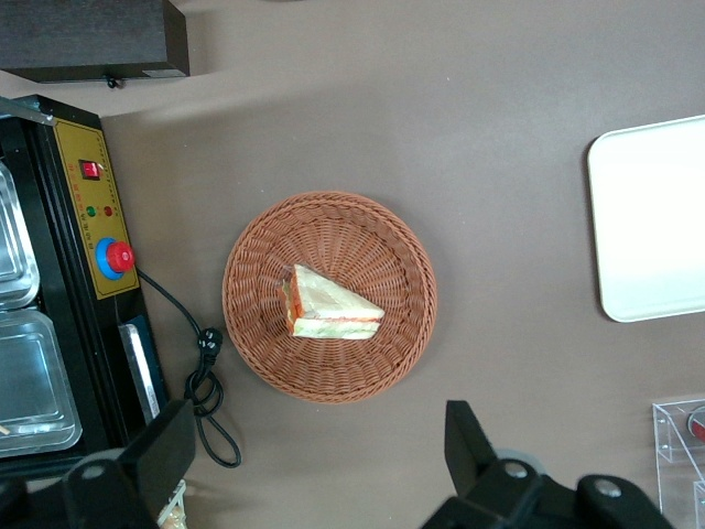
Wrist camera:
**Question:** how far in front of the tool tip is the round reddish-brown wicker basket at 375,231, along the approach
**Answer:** 43.9 centimetres

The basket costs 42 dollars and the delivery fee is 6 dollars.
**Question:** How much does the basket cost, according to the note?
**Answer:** The basket costs 42 dollars.

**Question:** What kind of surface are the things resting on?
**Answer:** They are on a plain, smooth grey surface.

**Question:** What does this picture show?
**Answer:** A triangular sandwich sits in a round wicker basket on a grey surface, with a black machine to the left, a white tray to the right and dark gripper parts at the bottom edge.

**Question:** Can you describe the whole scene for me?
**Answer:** A round woven basket holding a cut sandwich is near the middle of a plain grey surface. On the left is a black machine with a yellow control panel, a red knob-like button on a blue base and a coiled black cord, with clear plastic containers on top. A white tray and a clear plastic object are on the right, and black gripper fingers reach in from the bottom.

